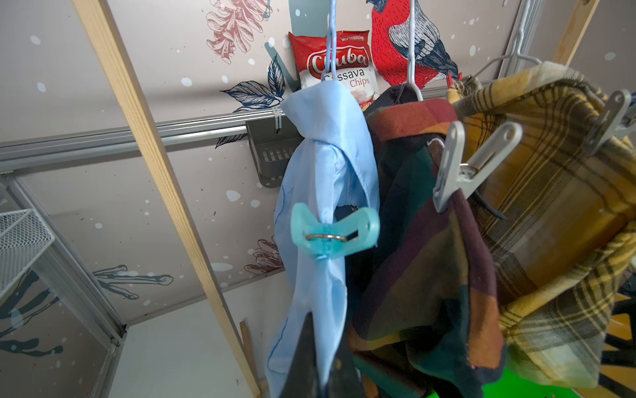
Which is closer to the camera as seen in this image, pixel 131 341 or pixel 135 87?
pixel 135 87

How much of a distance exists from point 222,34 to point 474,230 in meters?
0.496

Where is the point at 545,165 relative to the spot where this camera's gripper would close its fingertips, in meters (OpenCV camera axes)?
(0.179, -0.072, 0.079)

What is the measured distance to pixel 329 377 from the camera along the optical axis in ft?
0.202

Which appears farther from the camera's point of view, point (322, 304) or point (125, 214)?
point (125, 214)

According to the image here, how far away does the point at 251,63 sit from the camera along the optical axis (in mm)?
458

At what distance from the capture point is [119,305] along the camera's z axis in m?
0.552

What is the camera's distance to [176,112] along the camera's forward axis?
440 millimetres

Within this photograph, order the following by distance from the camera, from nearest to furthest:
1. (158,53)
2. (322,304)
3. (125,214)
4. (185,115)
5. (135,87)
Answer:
(322,304), (135,87), (158,53), (185,115), (125,214)

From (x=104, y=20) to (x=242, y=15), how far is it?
0.357 metres

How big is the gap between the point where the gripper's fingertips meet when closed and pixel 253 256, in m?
0.599

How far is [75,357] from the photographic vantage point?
45.5 cm

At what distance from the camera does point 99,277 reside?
0.511 metres

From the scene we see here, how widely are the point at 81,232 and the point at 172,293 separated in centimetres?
24.0

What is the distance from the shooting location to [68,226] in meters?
0.447

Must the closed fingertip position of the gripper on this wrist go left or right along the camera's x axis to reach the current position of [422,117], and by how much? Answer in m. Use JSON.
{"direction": "right", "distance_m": 0.077}

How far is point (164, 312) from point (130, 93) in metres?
0.618

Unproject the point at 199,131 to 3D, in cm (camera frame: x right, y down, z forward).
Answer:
(-22.4, -11.3, 42.6)

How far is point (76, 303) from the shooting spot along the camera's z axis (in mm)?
472

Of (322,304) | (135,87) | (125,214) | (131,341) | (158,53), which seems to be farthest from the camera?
(131,341)

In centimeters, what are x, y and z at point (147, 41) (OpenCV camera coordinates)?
(-28.7, -24.4, 37.9)

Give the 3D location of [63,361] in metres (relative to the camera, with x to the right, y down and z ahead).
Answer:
(-0.487, 0.301, 0.428)

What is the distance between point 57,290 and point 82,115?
33.2 cm

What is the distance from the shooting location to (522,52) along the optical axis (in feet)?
2.156

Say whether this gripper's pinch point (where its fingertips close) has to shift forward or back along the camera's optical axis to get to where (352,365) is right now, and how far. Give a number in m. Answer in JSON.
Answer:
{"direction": "back", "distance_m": 0.031}

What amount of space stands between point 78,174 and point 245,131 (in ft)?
1.027

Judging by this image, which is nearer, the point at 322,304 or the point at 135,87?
the point at 322,304
